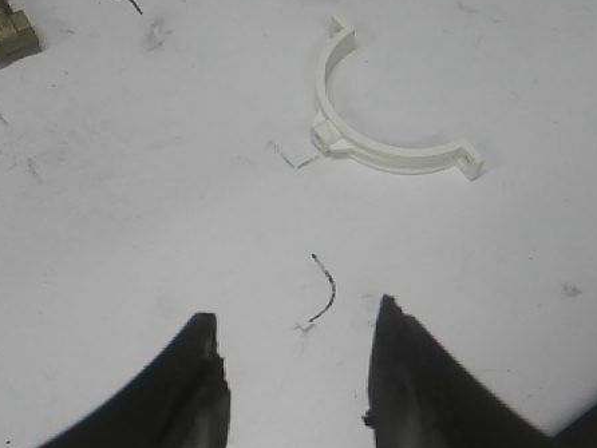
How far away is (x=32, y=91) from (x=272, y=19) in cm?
17.4

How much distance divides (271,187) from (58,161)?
0.447ft

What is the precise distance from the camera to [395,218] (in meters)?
0.398

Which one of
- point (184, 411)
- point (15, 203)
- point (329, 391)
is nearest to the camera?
point (184, 411)

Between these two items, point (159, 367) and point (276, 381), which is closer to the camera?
point (159, 367)

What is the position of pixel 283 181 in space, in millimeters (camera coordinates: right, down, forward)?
(-10, -27, 411)

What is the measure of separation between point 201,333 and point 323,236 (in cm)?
28.4

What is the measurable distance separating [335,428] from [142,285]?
0.134 m

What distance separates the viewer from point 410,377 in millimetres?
98

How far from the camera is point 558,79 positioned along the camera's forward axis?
0.449 metres

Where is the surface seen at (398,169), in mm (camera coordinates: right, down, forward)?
(62, -34, 409)

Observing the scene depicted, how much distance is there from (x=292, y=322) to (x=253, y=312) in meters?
0.023

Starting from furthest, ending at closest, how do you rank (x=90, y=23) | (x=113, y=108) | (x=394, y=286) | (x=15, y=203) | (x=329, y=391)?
(x=90, y=23) > (x=113, y=108) > (x=15, y=203) > (x=394, y=286) > (x=329, y=391)

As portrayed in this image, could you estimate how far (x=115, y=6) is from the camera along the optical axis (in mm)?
483

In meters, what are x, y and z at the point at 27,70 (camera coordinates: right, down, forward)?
(-0.186, -0.106, 0.454)

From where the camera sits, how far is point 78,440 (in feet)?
0.251

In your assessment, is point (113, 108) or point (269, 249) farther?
point (113, 108)

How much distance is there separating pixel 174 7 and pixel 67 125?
12.3 centimetres

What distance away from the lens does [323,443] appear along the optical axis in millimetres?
336

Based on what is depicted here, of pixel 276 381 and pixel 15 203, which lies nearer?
pixel 276 381

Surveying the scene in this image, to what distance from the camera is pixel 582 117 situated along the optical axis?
43.3cm

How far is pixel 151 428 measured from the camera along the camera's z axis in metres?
0.080

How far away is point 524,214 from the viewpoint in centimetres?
39.8
